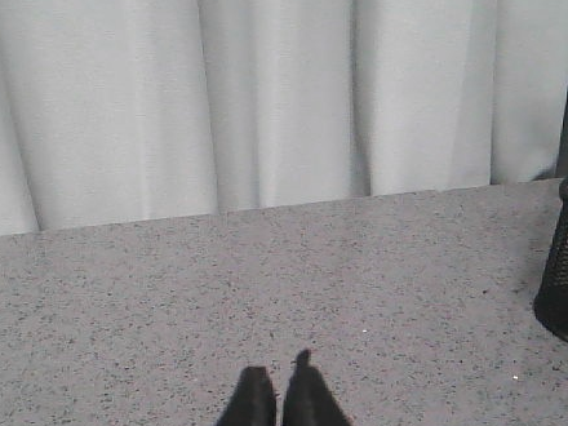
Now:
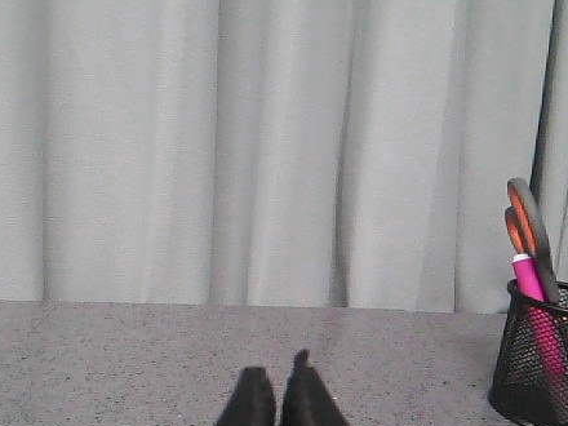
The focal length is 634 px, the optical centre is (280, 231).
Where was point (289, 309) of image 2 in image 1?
[307, 207]
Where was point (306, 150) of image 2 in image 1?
[310, 23]
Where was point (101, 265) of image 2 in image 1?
[93, 184]
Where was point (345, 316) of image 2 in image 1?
[369, 210]
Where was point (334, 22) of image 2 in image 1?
out of view
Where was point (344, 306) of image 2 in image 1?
[367, 194]
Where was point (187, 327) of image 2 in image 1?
[197, 249]
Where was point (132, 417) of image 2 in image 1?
[144, 389]
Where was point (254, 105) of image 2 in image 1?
out of view
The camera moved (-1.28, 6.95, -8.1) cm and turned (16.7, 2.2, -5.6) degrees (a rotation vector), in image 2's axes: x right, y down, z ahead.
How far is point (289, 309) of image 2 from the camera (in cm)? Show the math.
In image 1: (307, 207)
Lens distortion: small
Corrected for the turn = (307, 207) rotated by (-16.7, -2.2, 5.6) degrees = (276, 397)
Shift in y = 397 - 309 = 88 px
Pixels from centre = 397 - 231 = 166 px
Depth = (focal length * move down - pixels from centre * move ahead) / shift = (634 * 6.95 - 166 * (-8.1)) / 88 = (4406.3 - (-1344.6)) / 88 = 5750.9 / 88 = 65.4 cm
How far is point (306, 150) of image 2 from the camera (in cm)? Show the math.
In image 1: (310, 23)
Lens distortion: small
Corrected for the turn = (310, 23) rotated by (-16.7, -2.2, 5.6) degrees = (295, 217)
Shift in y = 217 - 150 = 67 px
Pixels from centre = 217 - 231 = -14 px
Depth = (focal length * move down - pixels from centre * move ahead) / shift = (634 * 6.95 - (-14) * (-8.1)) / 67 = (4406.3 - 113.4) / 67 = 4292.9 / 67 = 64.1 cm
